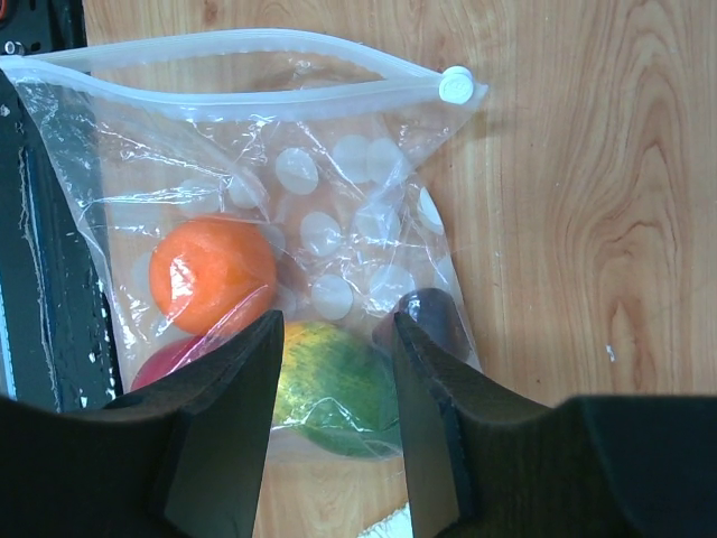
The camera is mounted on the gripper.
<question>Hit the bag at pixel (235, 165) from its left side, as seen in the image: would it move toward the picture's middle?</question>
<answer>yes</answer>
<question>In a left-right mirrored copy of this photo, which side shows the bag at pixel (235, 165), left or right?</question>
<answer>right</answer>
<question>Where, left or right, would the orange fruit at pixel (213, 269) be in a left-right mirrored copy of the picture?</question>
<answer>right</answer>
